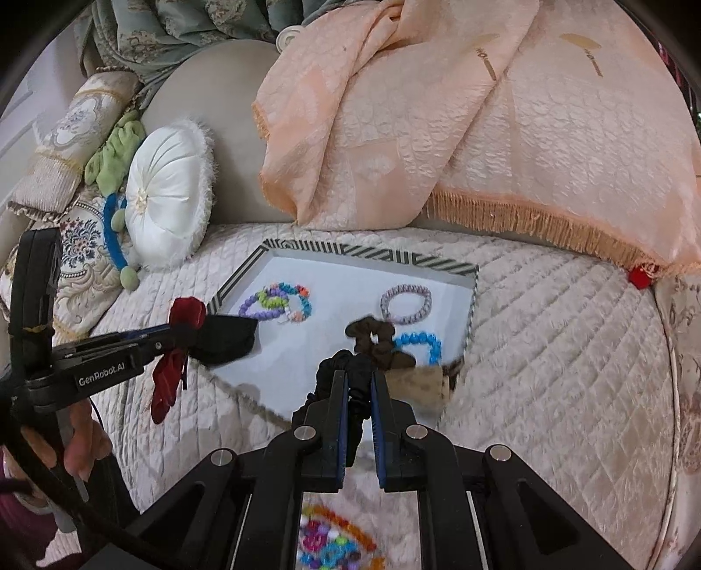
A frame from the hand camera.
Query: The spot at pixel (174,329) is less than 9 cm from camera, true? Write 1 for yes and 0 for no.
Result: 0
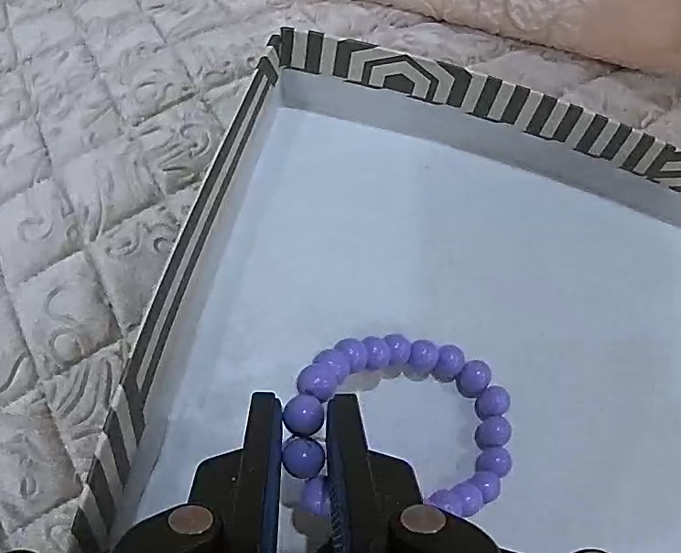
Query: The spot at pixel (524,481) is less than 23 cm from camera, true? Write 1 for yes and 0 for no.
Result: 1
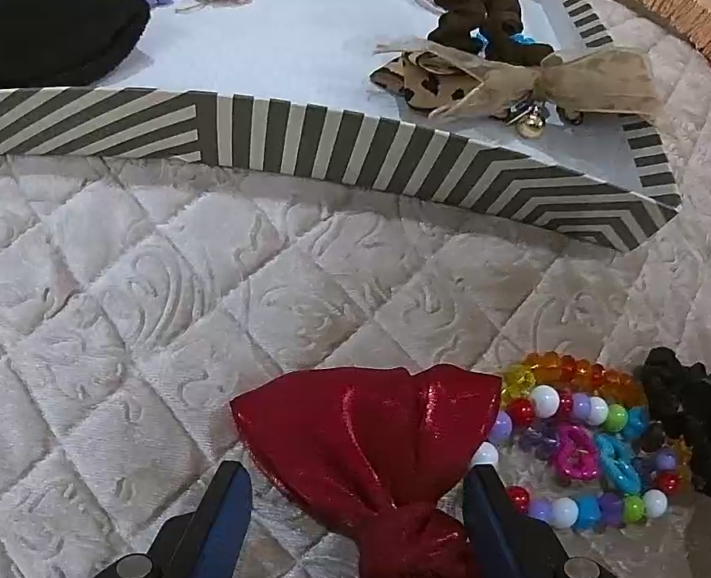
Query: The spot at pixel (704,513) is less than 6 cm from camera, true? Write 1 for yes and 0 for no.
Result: 0
